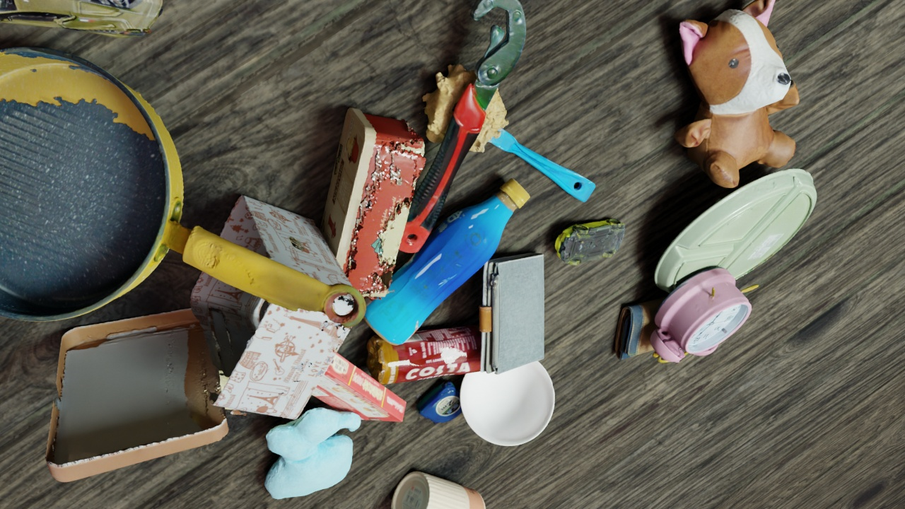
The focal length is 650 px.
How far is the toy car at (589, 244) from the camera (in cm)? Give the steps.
Endpoints: (554, 248), (624, 230)
Physical size: about 8.8 cm
Apparent size = sqrt((624 - 554)^2 + (248 - 230)^2) = 72 px
Depth = focal length * physical size / apparent size = 650 * 8.8 / 72 = 79.4 cm
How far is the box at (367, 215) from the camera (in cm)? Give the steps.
Endpoints: (405, 121), (361, 294)
Physical size: about 17.1 cm
Apparent size = sqrt((405 - 361)^2 + (294 - 121)^2) = 179 px
Depth = focal length * physical size / apparent size = 650 * 17.1 / 179 = 62.1 cm
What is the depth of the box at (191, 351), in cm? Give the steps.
Endpoints: (50, 474), (331, 254)
Physical size: about 31.7 cm
Apparent size = sqrt((331 - 50)^2 + (474 - 254)^2) = 357 px
Depth = focal length * physical size / apparent size = 650 * 31.7 / 357 = 57.7 cm
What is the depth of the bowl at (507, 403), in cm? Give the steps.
Endpoints: (460, 402), (555, 402)
Physical size: about 12.3 cm
Apparent size = 555 - 460 = 95 px
Depth = focal length * physical size / apparent size = 650 * 12.3 / 95 = 84.2 cm
